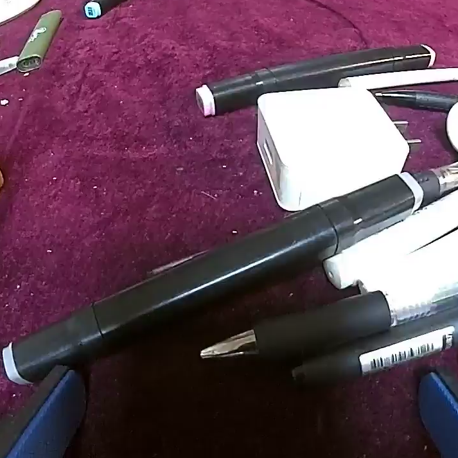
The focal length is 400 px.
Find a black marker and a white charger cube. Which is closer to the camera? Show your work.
Black marker: at (313, 234), depth ≈ 11.5 cm
White charger cube: at (324, 141), depth ≈ 13.6 cm
Depths: 11.5 < 13.6
Closer to the camera: black marker
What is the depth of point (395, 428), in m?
0.104
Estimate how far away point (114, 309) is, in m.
0.106
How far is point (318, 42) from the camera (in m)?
0.223
